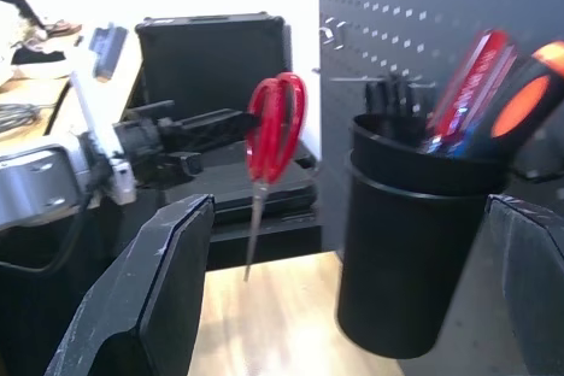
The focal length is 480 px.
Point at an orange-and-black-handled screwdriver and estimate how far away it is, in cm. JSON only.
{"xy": [538, 87], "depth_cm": 20.3}
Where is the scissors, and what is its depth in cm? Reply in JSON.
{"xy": [269, 147], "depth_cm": 37.8}
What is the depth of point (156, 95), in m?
1.504
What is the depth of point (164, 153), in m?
0.353
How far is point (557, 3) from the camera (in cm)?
23.6
